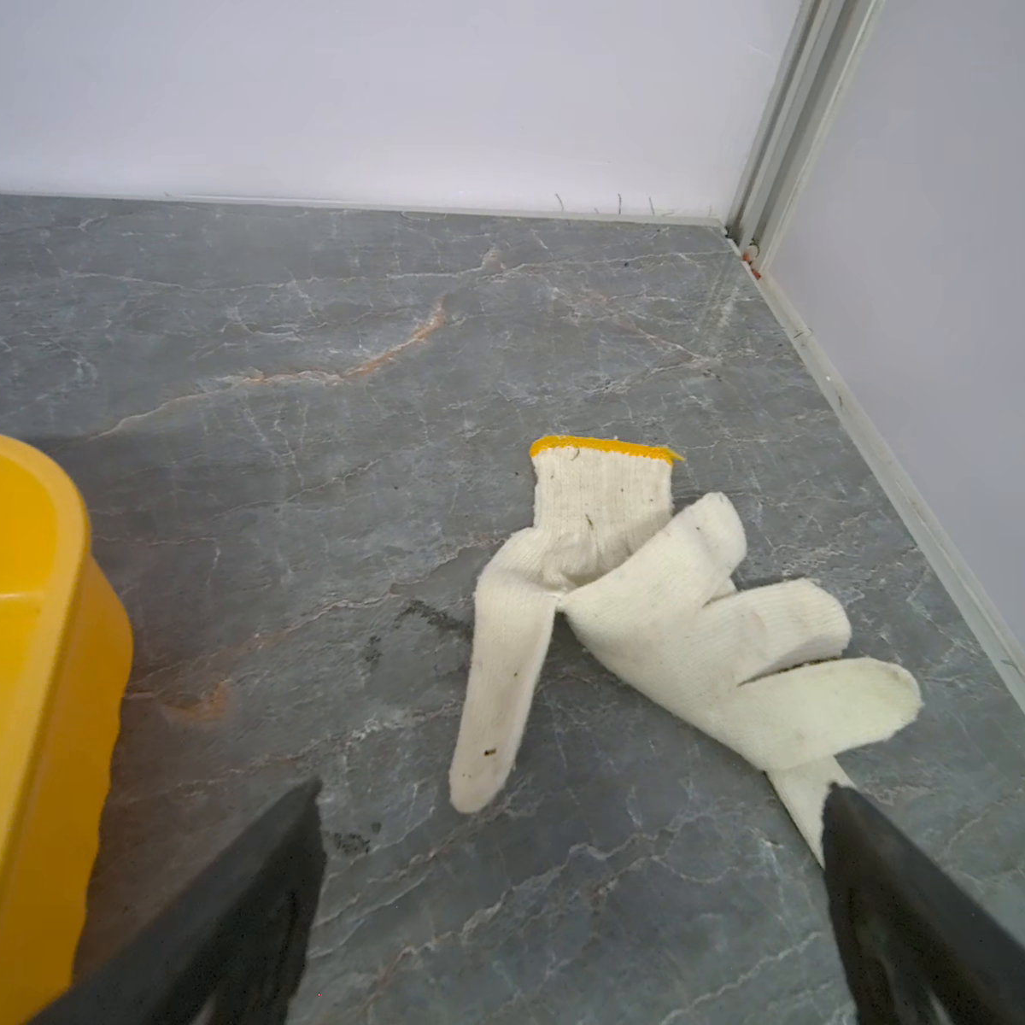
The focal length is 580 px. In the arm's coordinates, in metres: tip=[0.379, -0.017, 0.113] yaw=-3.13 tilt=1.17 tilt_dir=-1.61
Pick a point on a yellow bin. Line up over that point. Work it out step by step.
Yellow bin: pixel (79, 549)
Where the gripper would land: (522, 905)
Offset right in the picture ≈ -0.119 m
Offset up in the picture ≈ 0.062 m
Picture right, in the arm's axes = (cos(yaw), sin(yaw)) = (cos(-3.13), sin(-3.13)) = (-1.000, -0.012)
Picture up, in the arm's axes = (-sin(yaw), cos(yaw)) = (0.012, -1.000)
Move = offset right × picture right + offset up × picture up = -0.119 × (-1.000, -0.012) + 0.062 × (0.012, -1.000) = (0.120, -0.061) m
Goal = tip + move = (0.379, -0.017) + (0.120, -0.061) = (0.499, -0.078) m
Distance to move = √(0.120² + (-0.061)²) = 0.135 m
Already lined up (within 0.02 m)? 0.135 ≥ 0.02, so no
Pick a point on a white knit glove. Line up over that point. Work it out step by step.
White knit glove: pixel (664, 603)
Where the gripper would land: (522, 905)
Offset right in the picture ≈ 0.047 m
Offset up in the picture ≈ 0.084 m
Picture right, in the arm's axes = (cos(yaw), sin(yaw)) = (cos(-3.13), sin(-3.13)) = (-1.000, -0.012)
Picture up, in the arm's axes = (-sin(yaw), cos(yaw)) = (0.012, -1.000)
Move = offset right × picture right + offset up × picture up = 0.047 × (-1.000, -0.012) + 0.084 × (0.012, -1.000) = (-0.046, -0.085) m
Goal = tip + move = (0.379, -0.017) + (-0.046, -0.085) = (0.333, -0.102) m
Distance to move = √((-0.046)² + (-0.085)²) = 0.097 m
Already lined up (within 0.02 m)? 0.097 ≥ 0.02, so no
